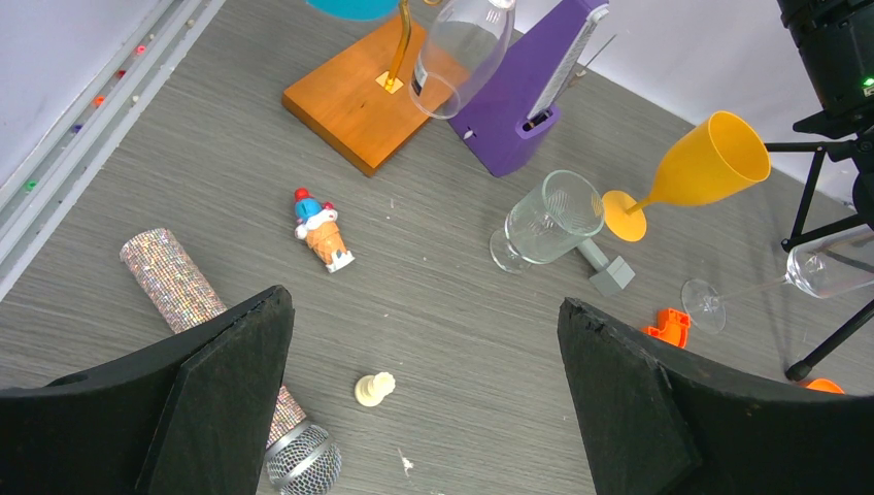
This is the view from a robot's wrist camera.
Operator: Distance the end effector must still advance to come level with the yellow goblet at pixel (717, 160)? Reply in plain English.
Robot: About 0.258 meters along the axis.
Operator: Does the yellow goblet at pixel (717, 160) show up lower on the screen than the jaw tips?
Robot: No.
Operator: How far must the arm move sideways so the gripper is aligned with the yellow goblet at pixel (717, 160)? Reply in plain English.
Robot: Should be 0.277 meters right.
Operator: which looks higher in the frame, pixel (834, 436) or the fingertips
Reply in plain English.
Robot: The fingertips are higher in the frame.
